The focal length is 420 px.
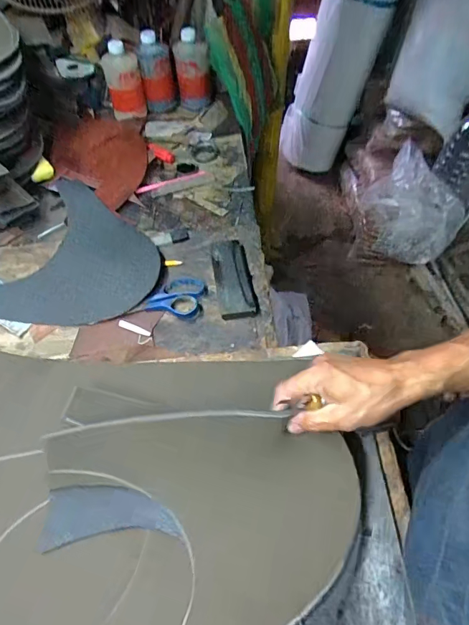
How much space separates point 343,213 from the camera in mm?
1824

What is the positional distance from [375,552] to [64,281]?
576 millimetres

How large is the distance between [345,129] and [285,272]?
2.673 ft

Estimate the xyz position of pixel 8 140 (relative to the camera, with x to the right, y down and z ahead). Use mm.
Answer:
(-398, -305, 736)

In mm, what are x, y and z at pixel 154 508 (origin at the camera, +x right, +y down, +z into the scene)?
(-84, 207, 440)

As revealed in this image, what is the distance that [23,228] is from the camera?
77.9cm

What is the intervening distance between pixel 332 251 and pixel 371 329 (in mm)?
410

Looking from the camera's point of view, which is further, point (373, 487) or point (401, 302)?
point (401, 302)

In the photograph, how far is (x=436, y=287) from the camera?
5.471 feet

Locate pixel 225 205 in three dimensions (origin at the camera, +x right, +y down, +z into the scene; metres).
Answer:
(-0.017, -0.199, 0.776)

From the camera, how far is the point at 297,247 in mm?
1839

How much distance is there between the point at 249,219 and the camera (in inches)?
29.05

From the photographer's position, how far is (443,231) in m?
1.49

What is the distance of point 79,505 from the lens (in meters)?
0.45

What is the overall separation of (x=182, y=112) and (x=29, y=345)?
63.1 centimetres

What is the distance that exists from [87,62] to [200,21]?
268 millimetres

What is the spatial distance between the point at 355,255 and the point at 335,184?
1.598ft

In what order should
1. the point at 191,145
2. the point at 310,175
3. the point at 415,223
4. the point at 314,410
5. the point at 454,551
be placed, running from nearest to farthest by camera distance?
the point at 454,551, the point at 314,410, the point at 191,145, the point at 415,223, the point at 310,175

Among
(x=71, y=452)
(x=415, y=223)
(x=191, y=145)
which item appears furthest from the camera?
(x=415, y=223)

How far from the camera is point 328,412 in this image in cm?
39.2

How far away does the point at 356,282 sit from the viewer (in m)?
1.75

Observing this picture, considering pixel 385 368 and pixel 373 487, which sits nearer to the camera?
pixel 385 368

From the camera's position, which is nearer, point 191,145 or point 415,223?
point 191,145
